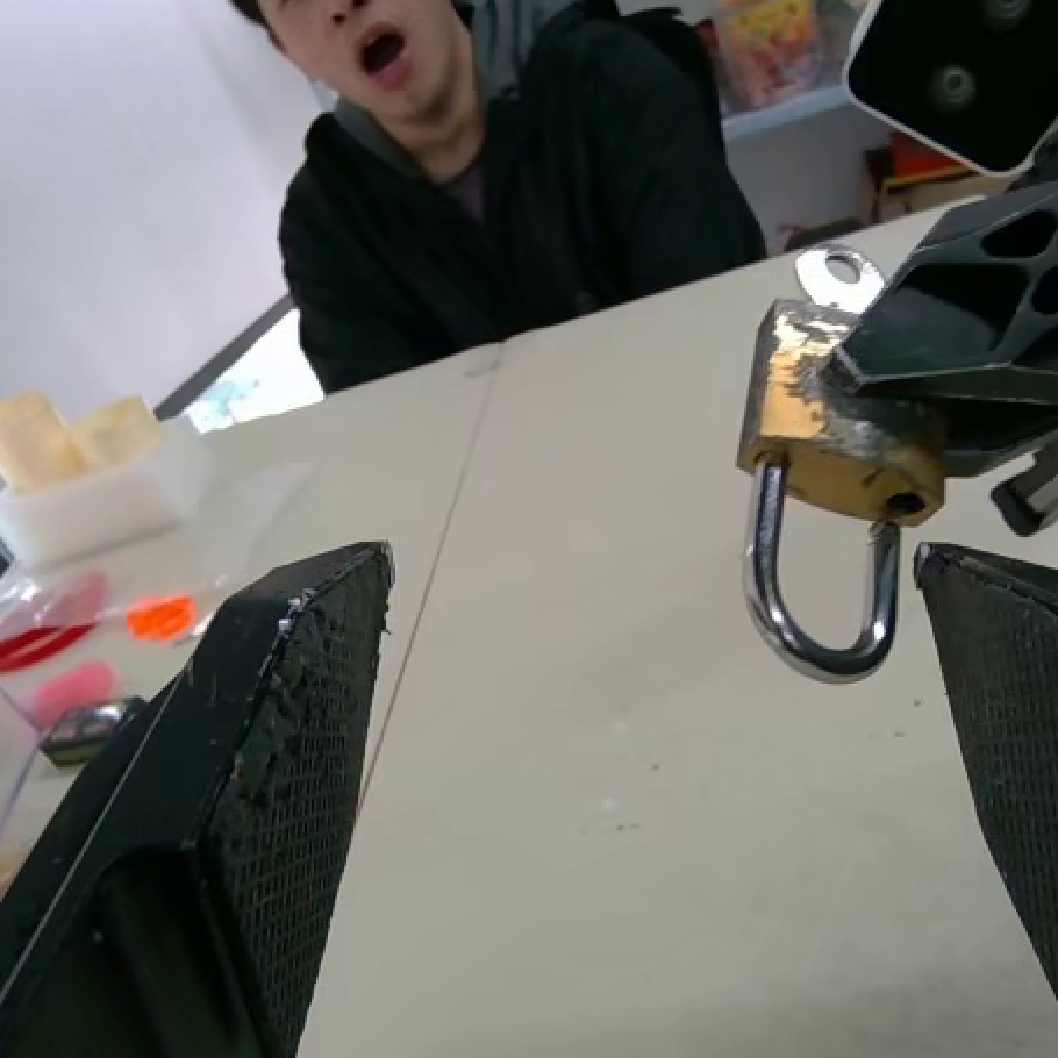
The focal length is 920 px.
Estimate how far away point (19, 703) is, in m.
0.444
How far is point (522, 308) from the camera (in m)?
0.878
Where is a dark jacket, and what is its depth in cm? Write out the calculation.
Location: (612, 196)
Endpoints: (283, 254), (707, 121)
Span in pixels = sqrt((707 - 283)^2 + (254 - 121)^2) = 444 px
True span: about 42.4 cm
Depth = focal length * true span / span in pixels = 920 * 42.4 / 444 = 87.9 cm
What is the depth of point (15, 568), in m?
0.616
